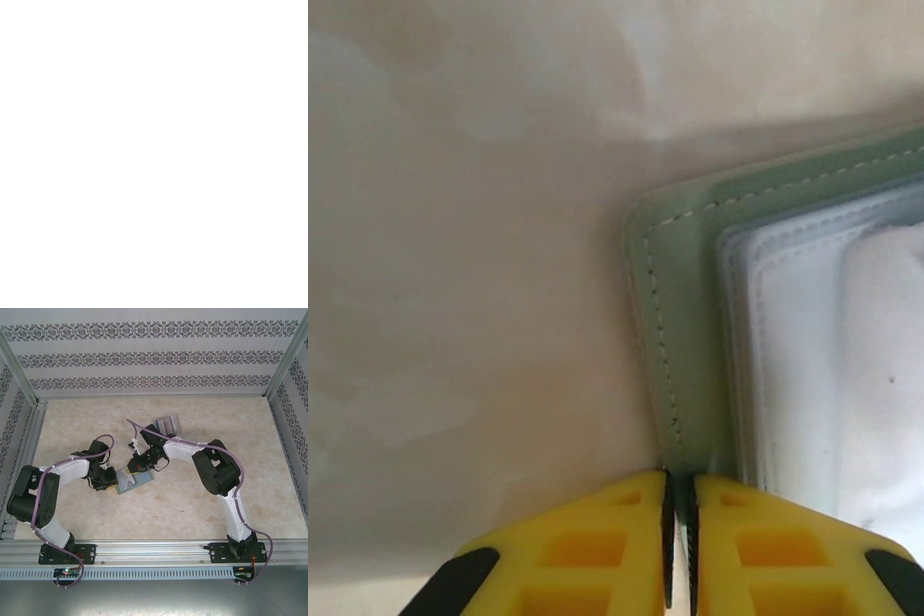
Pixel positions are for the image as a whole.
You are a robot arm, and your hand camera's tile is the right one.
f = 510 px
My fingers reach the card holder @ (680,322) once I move 0.0 cm left, 3.8 cm up and 0.3 cm back.
